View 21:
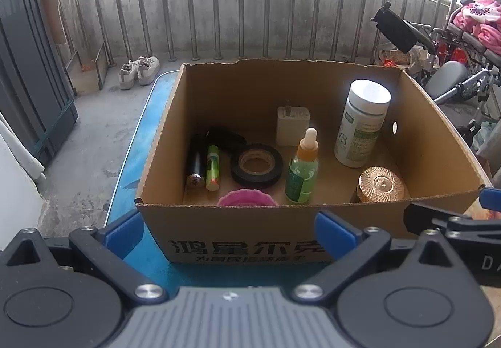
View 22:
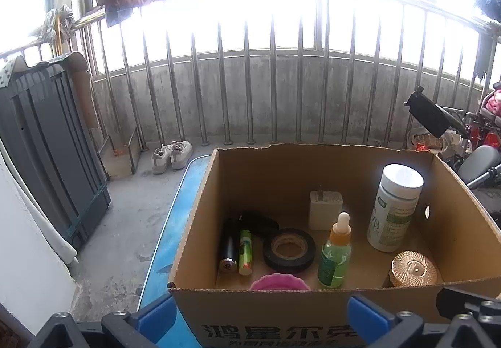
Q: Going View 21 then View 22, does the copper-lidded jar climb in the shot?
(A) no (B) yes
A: A
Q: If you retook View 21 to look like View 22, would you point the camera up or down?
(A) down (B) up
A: B
